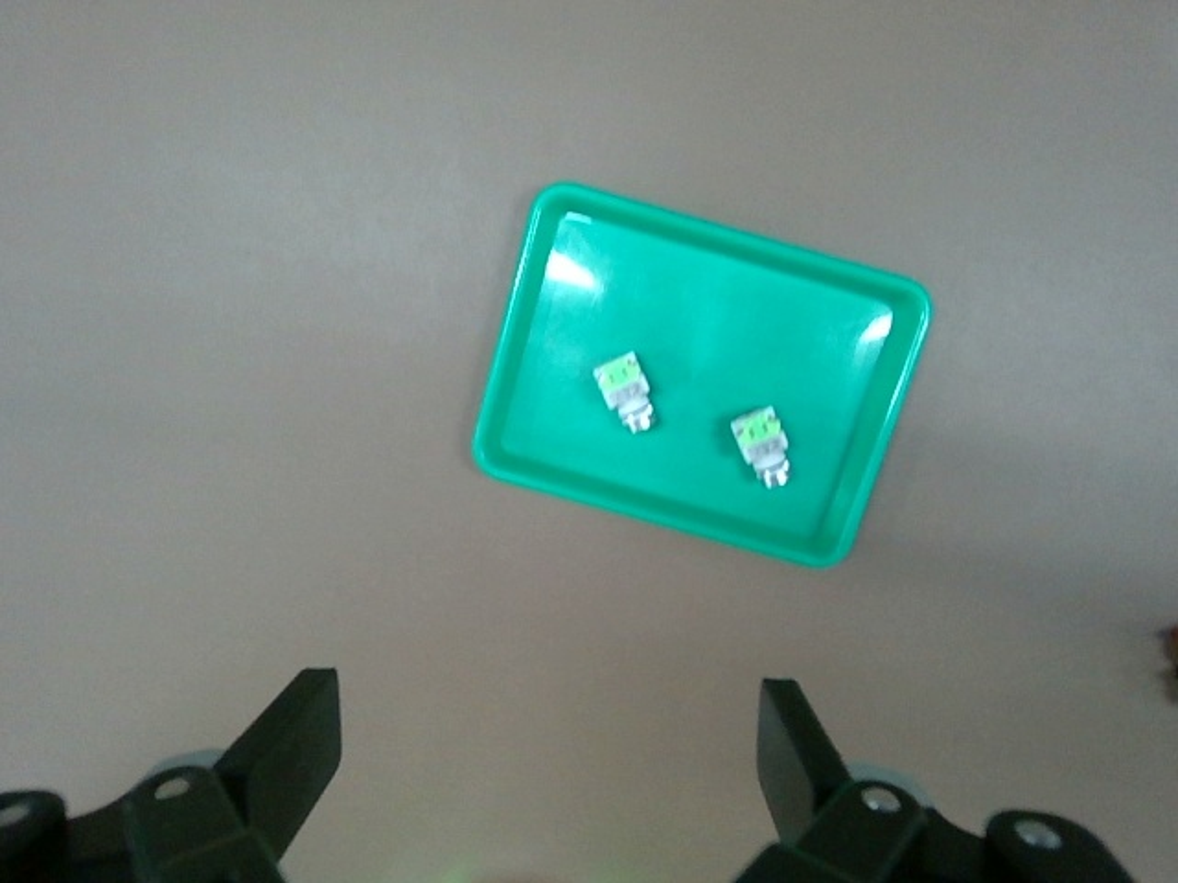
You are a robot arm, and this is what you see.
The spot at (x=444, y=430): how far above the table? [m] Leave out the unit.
0.000

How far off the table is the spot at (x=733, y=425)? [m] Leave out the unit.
0.027

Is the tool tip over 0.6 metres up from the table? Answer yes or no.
No.

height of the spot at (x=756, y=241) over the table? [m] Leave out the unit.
0.024

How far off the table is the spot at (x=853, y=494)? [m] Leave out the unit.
0.026

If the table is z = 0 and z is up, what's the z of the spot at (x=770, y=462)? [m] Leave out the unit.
0.029

